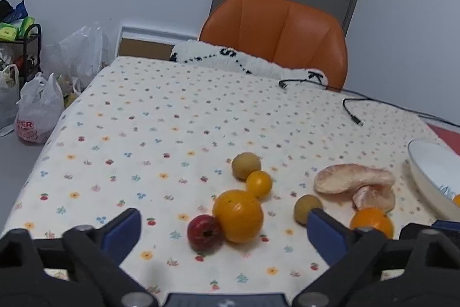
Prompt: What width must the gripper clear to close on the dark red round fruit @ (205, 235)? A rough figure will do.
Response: 24 millimeters.

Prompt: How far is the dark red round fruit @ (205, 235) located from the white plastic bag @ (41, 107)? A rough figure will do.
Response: 1344 millimeters.

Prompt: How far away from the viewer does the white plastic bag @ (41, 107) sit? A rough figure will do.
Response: 1215 millimeters.

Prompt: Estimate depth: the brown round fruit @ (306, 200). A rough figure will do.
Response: 254 millimeters.

